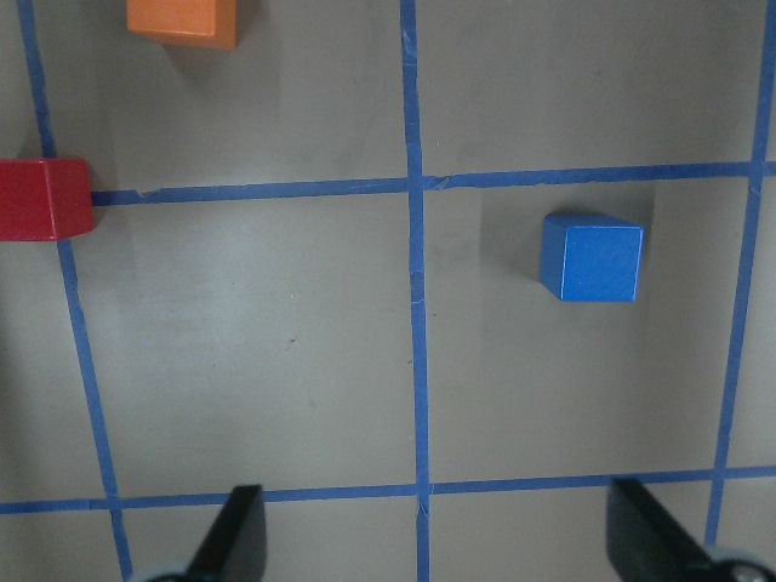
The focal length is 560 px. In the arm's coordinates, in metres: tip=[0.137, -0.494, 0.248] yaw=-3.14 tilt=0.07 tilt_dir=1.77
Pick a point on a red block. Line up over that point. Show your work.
Red block: at (44, 193)
Spot straight below the gripper: (402, 307)
Error right in the picture ~ -0.215 m
Error up in the picture ~ 0.087 m
Picture right, in the arm's axes = (cos(yaw), sin(yaw)) = (cos(-3.14), sin(-3.14)) = (-1.000, -0.002)
Picture up, in the arm's axes = (-sin(yaw), cos(yaw)) = (0.002, -1.000)
Move = error right * picture right + error up * picture up = -0.215 * (-1.000, -0.002) + 0.087 * (0.002, -1.000) = (0.215, -0.087) m
Target = tip + move = (0.137, -0.494) + (0.215, -0.087) = (0.352, -0.581) m
Length of the move = sqrt(0.215**2 + (-0.087)**2) = 0.232 m
Lined up before the move (within 0.02 m)? 0.232 >= 0.02, so no
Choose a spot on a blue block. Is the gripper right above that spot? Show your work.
Blue block: at (591, 251)
Spot straight below the gripper: (402, 307)
Error right in the picture ~ 0.116 m
Error up in the picture ~ 0.044 m
Picture right, in the arm's axes = (cos(yaw), sin(yaw)) = (cos(-3.14), sin(-3.14)) = (-1.000, -0.002)
Picture up, in the arm's axes = (-sin(yaw), cos(yaw)) = (0.002, -1.000)
Move = error right * picture right + error up * picture up = 0.116 * (-1.000, -0.002) + 0.044 * (0.002, -1.000) = (-0.116, -0.044) m
Target = tip + move = (0.137, -0.494) + (-0.116, -0.044) = (0.021, -0.538) m
Length of the move = sqrt((-0.116)**2 + (-0.044)**2) = 0.124 m
Lined up (within 0.02 m)? 0.124 >= 0.02, so no
